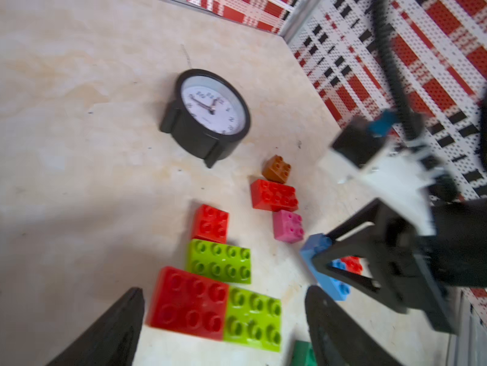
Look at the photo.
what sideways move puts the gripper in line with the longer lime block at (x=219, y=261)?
0.3 cm left.
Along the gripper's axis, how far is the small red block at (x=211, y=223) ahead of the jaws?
Approx. 10.2 cm.
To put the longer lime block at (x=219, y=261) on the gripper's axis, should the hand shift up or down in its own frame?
Down.
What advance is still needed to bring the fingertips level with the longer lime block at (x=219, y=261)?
Approx. 7.7 cm.
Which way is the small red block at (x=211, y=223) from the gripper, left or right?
Left.
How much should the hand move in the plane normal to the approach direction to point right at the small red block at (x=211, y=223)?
1.1 cm left / 3.9 cm down.
